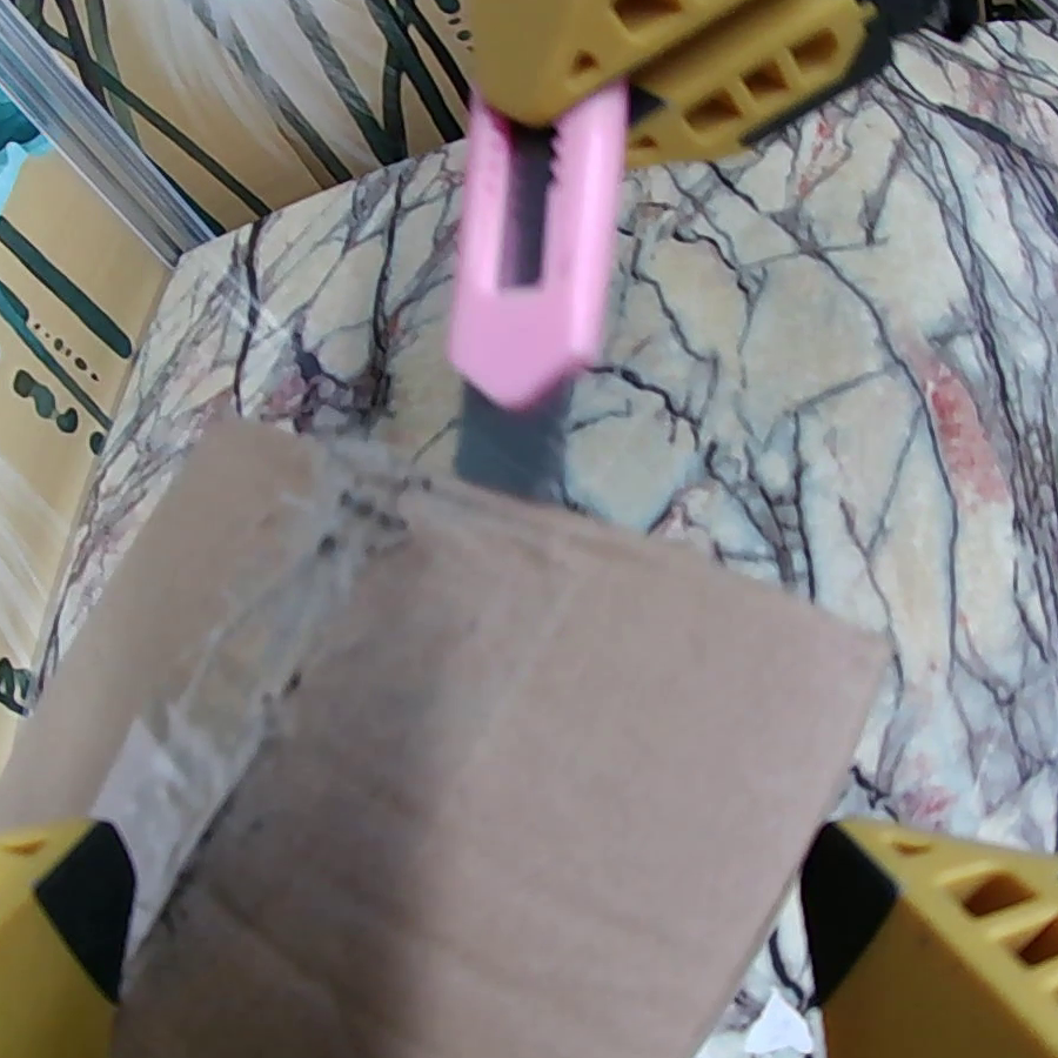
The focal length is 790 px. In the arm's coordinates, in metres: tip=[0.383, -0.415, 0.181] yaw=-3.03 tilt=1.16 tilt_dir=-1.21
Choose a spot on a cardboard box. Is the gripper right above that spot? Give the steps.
Cardboard box: pixel (508, 768)
Spot straight below the gripper: (427, 849)
Gap right in the image ≈ 0.015 m
Gap up in the image ≈ 0.007 m
Image right, in the arm's axes = (cos(yaw), sin(yaw)) = (cos(-3.03), sin(-3.03)) = (-0.994, -0.111)
Image up, in the arm's axes = (-sin(yaw), cos(yaw)) = (0.111, -0.994)
Move = gap right × image right + gap up × image up = 0.015 × (-0.994, -0.111) + 0.007 × (0.111, -0.994) = (-0.014, -0.009) m
Target = tip + move = (0.383, -0.415) + (-0.014, -0.009) = (0.369, -0.424) m
Distance to move = √((-0.014)² + (-0.009)²) = 0.017 m
Lined up (within 0.02 m)? 0.017 < 0.02, so yes
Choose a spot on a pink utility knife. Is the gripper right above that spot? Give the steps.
Pink utility knife: pixel (534, 262)
Spot straight below the gripper: (427, 849)
Gap right in the image ≈ 0.027 m
Gap up in the image ≈ 0.079 m
Image right, in the arm's axes = (cos(yaw), sin(yaw)) = (cos(-3.03), sin(-3.03)) = (-0.994, -0.111)
Image up, in the arm's axes = (-sin(yaw), cos(yaw)) = (0.111, -0.994)
Move = gap right × image right + gap up × image up = 0.027 × (-0.994, -0.111) + 0.079 × (0.111, -0.994) = (-0.018, -0.082) m
Target = tip + move = (0.383, -0.415) + (-0.018, -0.082) = (0.365, -0.497) m
Distance to move = √((-0.018)² + (-0.082)²) = 0.084 m
Lined up (within 0.02 m)? 0.084 ≥ 0.02, so no
